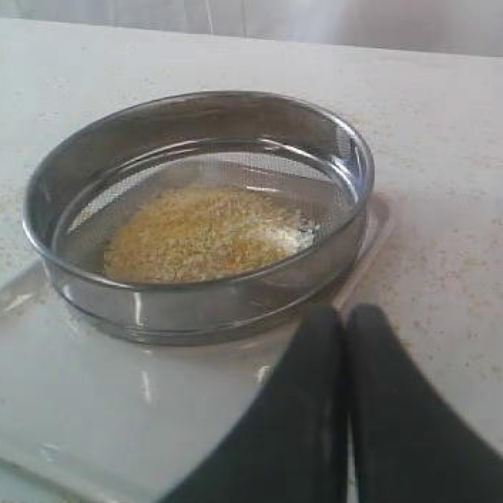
**Question:** Is a white tray visible? Yes or no?
**Answer:** yes

